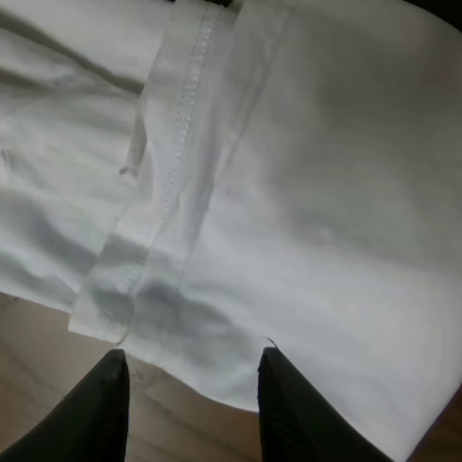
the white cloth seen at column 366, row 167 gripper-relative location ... Right 0.08 metres; up 0.01 metres; forward 0.12 metres
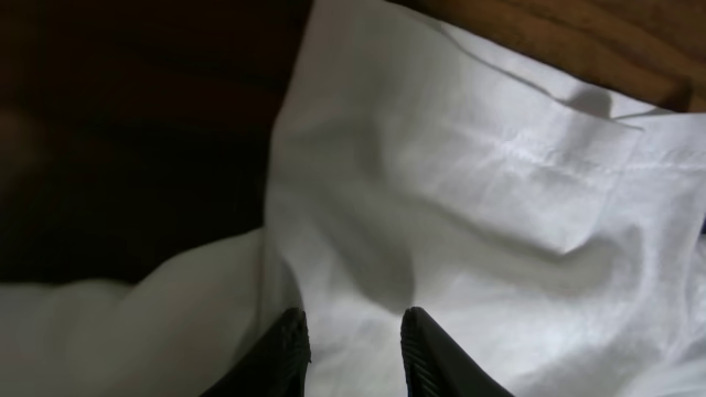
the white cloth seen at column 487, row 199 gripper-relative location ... Right 0.04 metres; up 0.02 metres; forward 0.03 metres
